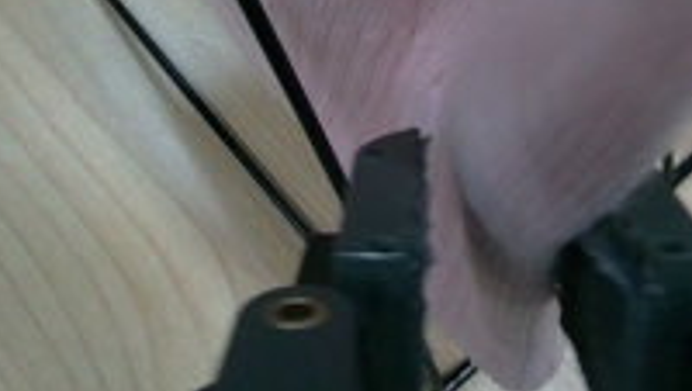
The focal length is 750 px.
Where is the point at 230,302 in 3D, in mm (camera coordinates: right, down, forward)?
(-32, 30, 221)

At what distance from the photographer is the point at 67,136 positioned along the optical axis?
244 mm

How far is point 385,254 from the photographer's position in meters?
0.076

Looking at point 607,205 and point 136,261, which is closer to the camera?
point 607,205

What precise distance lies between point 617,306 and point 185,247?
0.169 m

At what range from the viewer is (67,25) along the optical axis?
0.260m

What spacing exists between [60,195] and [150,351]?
0.186 feet

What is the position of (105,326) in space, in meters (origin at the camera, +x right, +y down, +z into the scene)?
(-0.066, 0.036, 0.221)

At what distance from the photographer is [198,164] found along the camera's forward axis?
0.781ft

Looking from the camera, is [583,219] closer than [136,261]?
Yes

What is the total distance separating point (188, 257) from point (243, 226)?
0.059 feet

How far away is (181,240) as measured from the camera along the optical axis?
9.02 inches

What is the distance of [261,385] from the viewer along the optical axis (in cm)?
6.4

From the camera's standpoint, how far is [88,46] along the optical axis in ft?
0.842

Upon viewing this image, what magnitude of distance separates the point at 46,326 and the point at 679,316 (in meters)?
0.190

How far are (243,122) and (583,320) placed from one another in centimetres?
17.2

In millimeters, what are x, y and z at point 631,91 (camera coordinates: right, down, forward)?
(28, -10, 70)

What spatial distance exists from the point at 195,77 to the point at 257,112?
0.081 feet

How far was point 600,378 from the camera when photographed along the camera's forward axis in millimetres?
83

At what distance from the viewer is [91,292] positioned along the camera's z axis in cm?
22.5
